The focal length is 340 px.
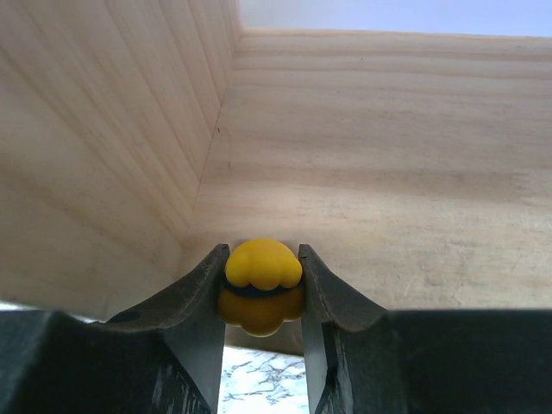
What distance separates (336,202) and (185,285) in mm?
95

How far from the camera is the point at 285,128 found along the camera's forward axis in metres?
0.192

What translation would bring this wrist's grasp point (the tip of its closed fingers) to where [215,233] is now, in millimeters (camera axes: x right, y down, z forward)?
(-25, -8, 19)

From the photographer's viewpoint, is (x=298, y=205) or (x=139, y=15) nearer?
(x=139, y=15)

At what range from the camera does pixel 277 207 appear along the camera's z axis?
172 millimetres

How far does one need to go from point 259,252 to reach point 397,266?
0.241ft

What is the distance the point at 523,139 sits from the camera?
177 mm

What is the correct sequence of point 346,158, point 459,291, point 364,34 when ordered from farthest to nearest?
point 364,34
point 346,158
point 459,291

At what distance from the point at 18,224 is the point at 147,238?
0.188 ft

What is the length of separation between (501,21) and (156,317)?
0.250 metres

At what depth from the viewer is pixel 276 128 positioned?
0.192m

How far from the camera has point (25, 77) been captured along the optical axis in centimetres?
7.1

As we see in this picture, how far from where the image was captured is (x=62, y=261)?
0.087 meters

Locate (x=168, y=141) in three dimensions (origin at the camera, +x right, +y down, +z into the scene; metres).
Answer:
(-0.045, -0.028, 0.140)

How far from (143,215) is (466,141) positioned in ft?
0.540

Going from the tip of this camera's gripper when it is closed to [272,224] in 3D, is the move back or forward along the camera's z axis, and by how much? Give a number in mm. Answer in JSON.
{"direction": "forward", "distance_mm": 19}

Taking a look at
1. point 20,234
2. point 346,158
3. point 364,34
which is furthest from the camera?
point 364,34

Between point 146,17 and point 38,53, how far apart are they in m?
0.052

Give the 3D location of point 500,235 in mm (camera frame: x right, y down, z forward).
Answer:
(104, 12, 157)

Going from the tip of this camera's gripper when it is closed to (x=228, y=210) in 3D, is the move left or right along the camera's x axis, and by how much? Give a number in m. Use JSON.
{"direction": "left", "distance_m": 0.019}

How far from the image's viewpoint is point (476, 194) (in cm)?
16.7

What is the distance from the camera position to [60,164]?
0.083 meters

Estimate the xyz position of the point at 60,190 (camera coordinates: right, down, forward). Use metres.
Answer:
(-0.055, -0.005, 0.084)

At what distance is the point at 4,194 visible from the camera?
0.069 metres

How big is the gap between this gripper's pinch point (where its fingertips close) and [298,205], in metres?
0.035

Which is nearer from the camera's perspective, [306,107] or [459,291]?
[459,291]

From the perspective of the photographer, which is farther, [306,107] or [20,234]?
[306,107]
